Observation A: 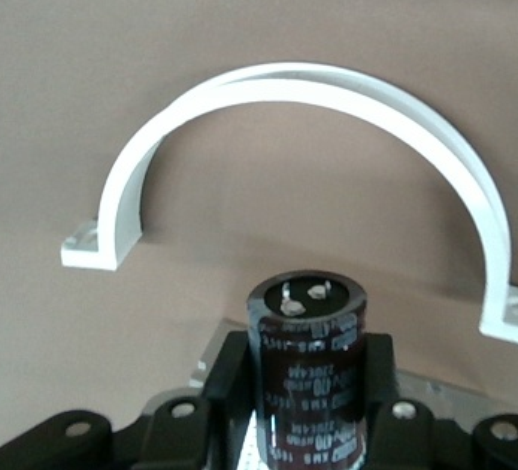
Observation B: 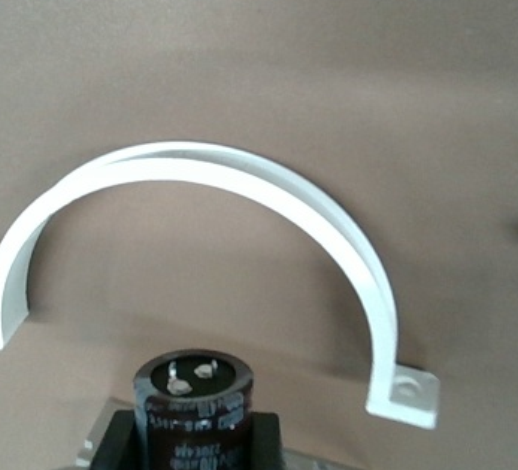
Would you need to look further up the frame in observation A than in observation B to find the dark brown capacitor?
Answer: yes
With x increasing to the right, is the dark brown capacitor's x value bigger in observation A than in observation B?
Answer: yes
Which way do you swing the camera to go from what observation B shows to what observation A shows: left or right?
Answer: left
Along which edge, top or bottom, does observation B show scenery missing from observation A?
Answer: top
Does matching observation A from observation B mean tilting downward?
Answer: yes
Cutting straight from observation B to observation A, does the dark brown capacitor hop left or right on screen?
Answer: right
